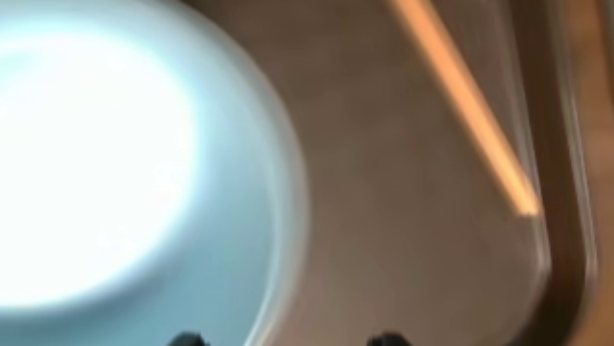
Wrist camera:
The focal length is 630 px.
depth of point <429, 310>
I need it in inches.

9.9 in or so.

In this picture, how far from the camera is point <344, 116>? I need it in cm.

Approximately 21.4 cm.

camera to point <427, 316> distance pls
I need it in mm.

Depth: 251 mm.

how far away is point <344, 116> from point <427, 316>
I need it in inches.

It's about 3.5 in.

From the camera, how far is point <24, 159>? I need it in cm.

Its depth is about 17.0 cm.

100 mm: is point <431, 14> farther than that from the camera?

yep

